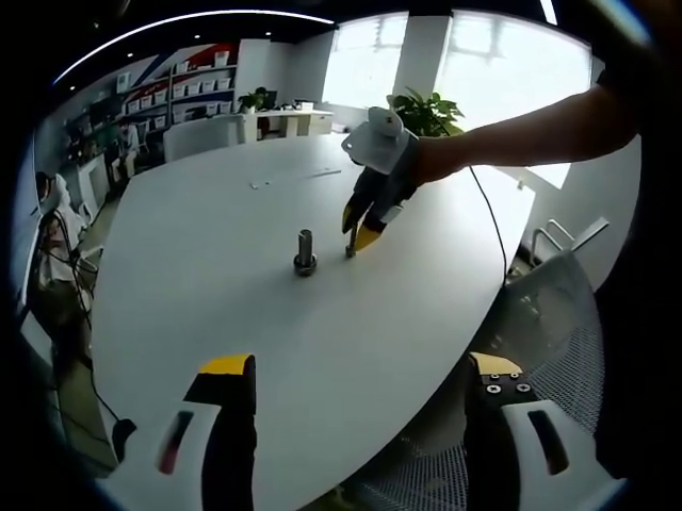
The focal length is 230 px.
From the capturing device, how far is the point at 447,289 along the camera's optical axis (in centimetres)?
35.2

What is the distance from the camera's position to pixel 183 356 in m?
0.190

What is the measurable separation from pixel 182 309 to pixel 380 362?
271 mm

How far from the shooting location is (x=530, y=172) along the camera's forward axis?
1753 mm

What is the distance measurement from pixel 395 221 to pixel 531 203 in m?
1.117

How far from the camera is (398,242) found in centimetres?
43.2

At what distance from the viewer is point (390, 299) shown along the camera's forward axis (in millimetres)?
317

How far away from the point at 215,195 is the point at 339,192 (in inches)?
12.94

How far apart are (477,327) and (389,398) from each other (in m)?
0.179

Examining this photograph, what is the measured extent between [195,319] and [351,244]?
0.263 meters

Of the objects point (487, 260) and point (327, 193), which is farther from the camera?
point (327, 193)

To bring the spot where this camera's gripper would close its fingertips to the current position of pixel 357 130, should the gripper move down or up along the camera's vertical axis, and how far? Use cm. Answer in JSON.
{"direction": "up", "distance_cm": 21.8}

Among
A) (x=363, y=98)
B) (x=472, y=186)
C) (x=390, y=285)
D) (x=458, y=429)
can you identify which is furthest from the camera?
(x=363, y=98)

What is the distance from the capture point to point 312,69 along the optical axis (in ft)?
11.166

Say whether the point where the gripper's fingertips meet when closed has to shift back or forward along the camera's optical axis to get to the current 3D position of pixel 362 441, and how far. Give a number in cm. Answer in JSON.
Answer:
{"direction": "forward", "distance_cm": 5.2}

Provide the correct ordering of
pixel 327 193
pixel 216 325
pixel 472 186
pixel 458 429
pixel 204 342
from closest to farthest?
pixel 458 429
pixel 204 342
pixel 216 325
pixel 327 193
pixel 472 186

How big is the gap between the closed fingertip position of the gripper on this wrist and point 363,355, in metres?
0.140

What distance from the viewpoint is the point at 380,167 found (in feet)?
0.826

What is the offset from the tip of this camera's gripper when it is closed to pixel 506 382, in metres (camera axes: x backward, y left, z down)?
(0.046, -0.060, -0.007)

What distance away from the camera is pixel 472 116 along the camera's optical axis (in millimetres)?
2015

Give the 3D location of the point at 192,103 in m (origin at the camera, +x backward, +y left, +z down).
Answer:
(-2.940, 3.481, -3.341)

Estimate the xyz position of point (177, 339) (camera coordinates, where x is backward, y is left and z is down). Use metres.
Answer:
(-0.203, 0.223, 0.098)

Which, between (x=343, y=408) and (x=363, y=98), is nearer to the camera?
(x=343, y=408)

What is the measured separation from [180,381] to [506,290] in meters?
0.534

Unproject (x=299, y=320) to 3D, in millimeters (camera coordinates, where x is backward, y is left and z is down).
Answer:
(-266, 69, 75)

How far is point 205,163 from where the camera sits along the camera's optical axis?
671 millimetres

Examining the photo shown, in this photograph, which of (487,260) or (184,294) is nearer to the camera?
(184,294)
